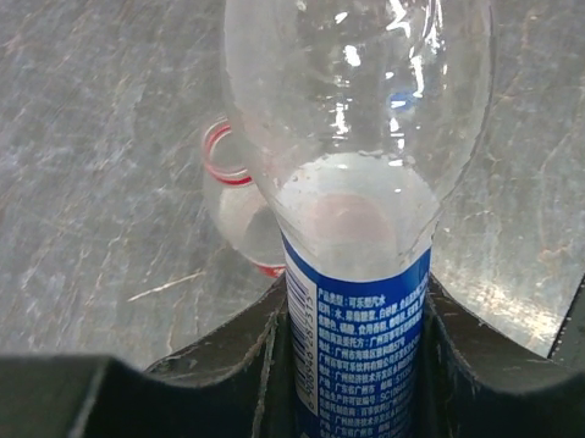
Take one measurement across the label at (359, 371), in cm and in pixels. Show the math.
Real size ≈ 2.5 cm
Edges: (296, 371), (414, 371)
Apparent size = 414 - 296 = 118 px
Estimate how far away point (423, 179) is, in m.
0.09
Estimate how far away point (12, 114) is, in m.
0.46
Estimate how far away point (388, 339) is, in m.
0.09
